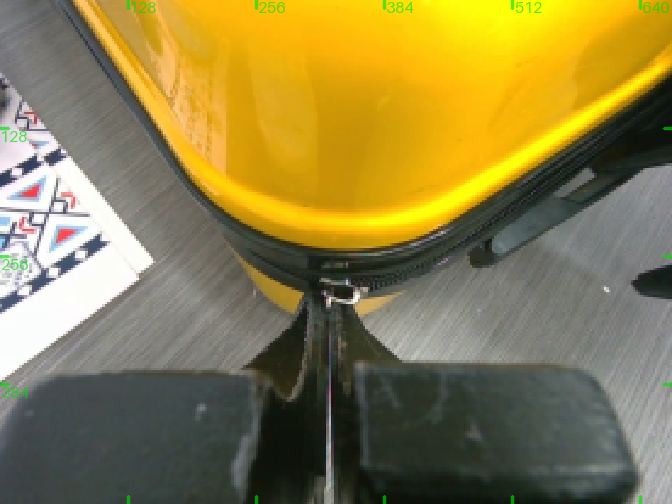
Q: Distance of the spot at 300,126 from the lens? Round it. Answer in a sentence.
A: I'd say 8 centimetres.
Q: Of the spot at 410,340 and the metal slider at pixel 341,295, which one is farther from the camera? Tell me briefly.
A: The spot at 410,340.
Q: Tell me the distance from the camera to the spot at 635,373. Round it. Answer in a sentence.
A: The camera is 26 centimetres from the spot at 635,373.
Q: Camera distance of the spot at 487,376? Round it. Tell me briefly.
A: 3 centimetres from the camera.
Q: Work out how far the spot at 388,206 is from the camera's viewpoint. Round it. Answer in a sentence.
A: That's 10 centimetres.
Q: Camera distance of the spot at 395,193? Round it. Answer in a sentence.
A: That's 10 centimetres.
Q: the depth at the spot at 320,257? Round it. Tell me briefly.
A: Roughly 11 centimetres from the viewpoint.
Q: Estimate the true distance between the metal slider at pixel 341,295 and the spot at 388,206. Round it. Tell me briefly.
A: Roughly 4 centimetres.
